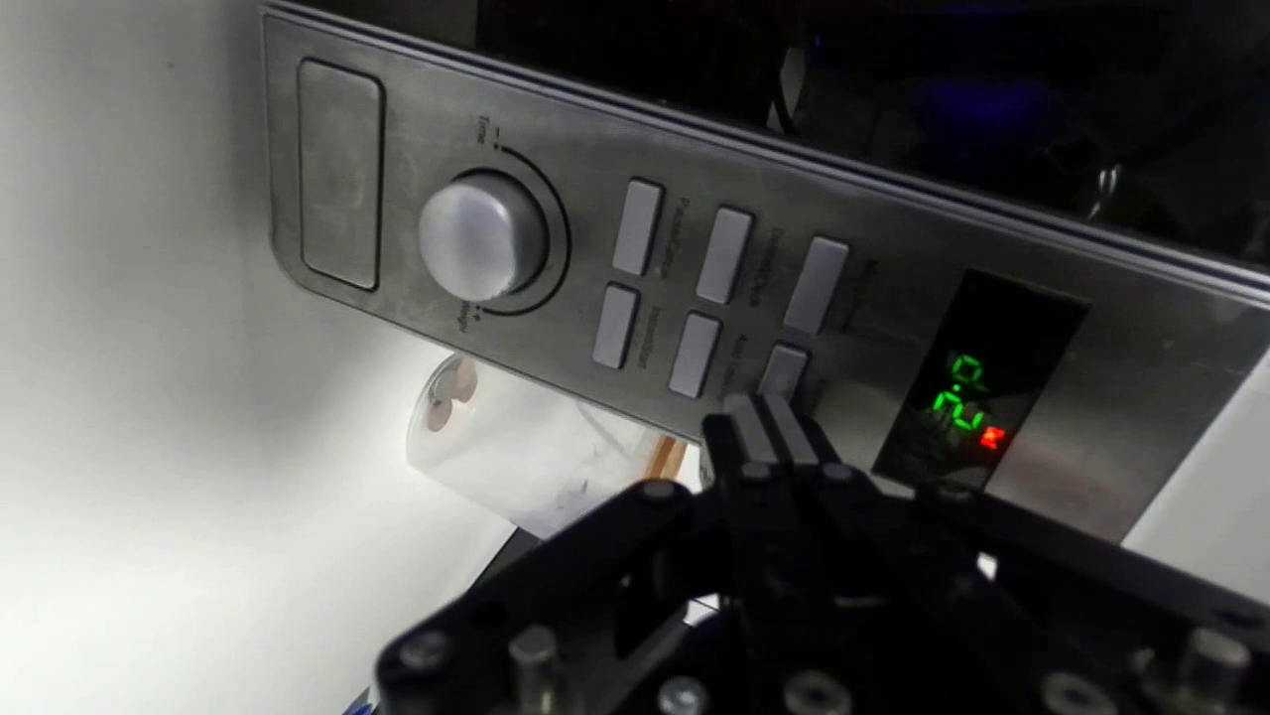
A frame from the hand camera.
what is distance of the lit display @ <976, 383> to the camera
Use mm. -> 164 mm
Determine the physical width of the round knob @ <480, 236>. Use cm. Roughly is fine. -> 3 cm
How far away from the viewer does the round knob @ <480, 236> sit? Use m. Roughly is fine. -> 0.18 m
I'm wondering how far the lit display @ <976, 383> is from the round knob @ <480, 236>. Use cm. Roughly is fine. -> 12 cm
